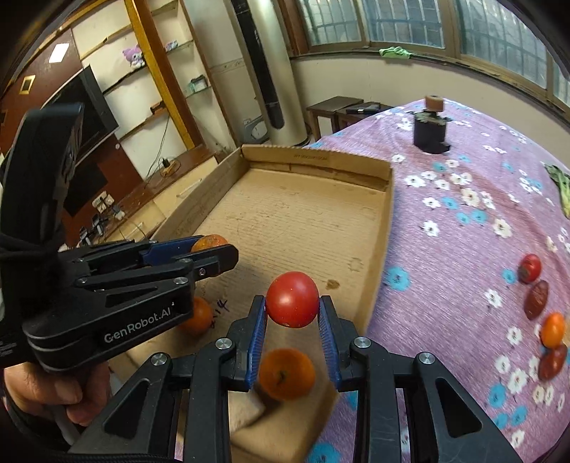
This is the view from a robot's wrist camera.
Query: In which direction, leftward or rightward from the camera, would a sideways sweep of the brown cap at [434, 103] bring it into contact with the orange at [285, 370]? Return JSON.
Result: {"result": "leftward"}
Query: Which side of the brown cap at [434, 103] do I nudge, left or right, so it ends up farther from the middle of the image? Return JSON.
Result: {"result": "left"}
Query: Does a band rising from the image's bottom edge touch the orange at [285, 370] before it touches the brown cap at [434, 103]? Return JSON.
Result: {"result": "yes"}
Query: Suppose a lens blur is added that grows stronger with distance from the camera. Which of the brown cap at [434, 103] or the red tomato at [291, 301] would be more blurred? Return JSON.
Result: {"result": "the brown cap"}
